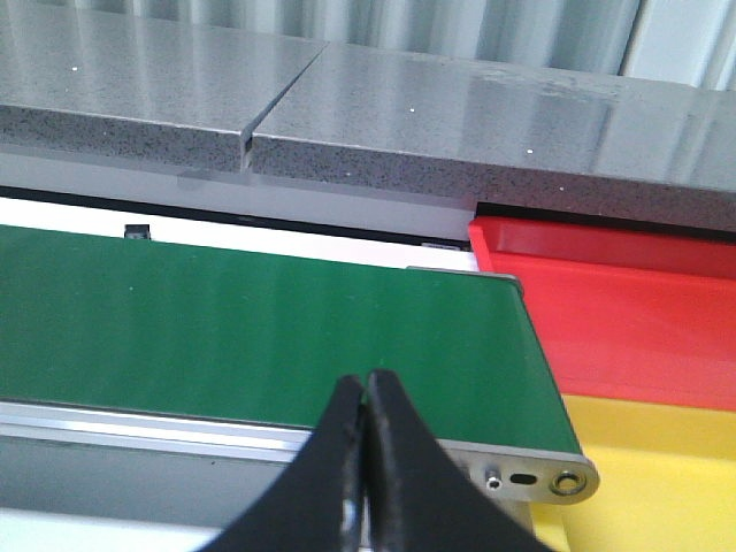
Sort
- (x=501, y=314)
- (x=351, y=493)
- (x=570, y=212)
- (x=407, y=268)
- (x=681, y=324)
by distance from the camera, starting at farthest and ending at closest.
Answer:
(x=570, y=212), (x=681, y=324), (x=407, y=268), (x=501, y=314), (x=351, y=493)

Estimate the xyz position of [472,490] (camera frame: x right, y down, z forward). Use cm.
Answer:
(1.4, 2.9, 7.4)

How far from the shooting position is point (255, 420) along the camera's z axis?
248 millimetres

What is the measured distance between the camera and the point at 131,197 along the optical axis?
56.4cm

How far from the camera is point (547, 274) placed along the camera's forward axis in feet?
1.748

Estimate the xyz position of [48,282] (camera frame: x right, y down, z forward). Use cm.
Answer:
(-17.7, 1.1, 32.1)

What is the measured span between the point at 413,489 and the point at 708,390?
1.356 feet

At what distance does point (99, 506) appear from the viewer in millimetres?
273

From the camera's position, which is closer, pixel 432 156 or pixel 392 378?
pixel 392 378

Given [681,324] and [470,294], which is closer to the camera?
[470,294]

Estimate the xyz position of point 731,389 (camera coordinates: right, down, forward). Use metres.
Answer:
(0.264, 0.091, 0.410)

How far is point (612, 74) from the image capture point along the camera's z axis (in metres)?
1.055

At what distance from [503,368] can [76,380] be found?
205 millimetres

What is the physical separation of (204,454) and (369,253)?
0.309m

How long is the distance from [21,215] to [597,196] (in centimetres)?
53.2

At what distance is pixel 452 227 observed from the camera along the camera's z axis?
21.94 inches

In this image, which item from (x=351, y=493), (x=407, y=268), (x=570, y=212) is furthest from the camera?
(x=570, y=212)

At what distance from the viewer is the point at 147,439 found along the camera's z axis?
24.6 centimetres

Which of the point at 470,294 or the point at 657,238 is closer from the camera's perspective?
the point at 470,294

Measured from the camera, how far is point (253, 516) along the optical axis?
0.067 m

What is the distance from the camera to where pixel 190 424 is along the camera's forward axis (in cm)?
24.5

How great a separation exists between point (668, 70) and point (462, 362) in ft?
3.159

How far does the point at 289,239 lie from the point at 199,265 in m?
0.194
